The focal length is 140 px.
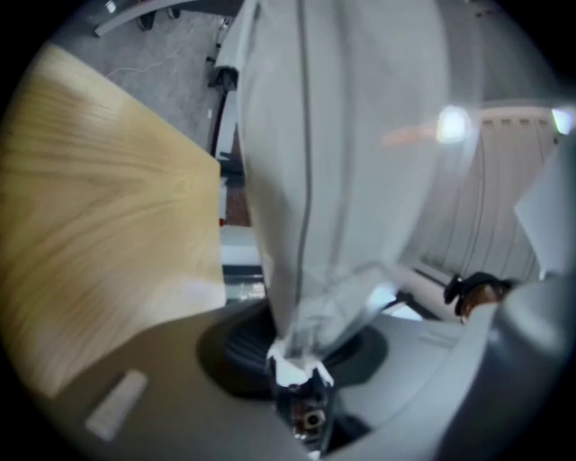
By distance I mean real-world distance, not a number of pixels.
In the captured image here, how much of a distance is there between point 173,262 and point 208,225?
0.22 m

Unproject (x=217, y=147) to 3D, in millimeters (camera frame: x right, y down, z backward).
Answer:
(-1293, -1520, -2045)

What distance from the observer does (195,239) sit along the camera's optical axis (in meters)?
0.27

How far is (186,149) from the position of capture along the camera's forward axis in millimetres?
192

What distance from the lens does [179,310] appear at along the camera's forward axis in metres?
0.17

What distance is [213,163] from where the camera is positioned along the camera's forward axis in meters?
0.37

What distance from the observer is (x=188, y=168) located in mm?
213

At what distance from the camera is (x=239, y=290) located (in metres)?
1.48

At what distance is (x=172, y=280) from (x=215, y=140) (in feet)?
9.09

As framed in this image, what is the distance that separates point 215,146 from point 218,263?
8.181 feet

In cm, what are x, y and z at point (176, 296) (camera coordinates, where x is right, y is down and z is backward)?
(-18.3, 10.7, -17.1)

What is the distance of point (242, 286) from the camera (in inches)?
60.11

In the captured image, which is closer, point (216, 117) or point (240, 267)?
point (240, 267)

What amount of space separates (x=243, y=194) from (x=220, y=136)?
116.8cm

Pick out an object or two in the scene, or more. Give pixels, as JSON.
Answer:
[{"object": "bag", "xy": [342, 179]}]

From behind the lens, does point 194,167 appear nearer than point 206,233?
Yes

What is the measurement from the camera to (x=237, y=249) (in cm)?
147.0

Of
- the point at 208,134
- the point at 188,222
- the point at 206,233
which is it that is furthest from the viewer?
the point at 208,134
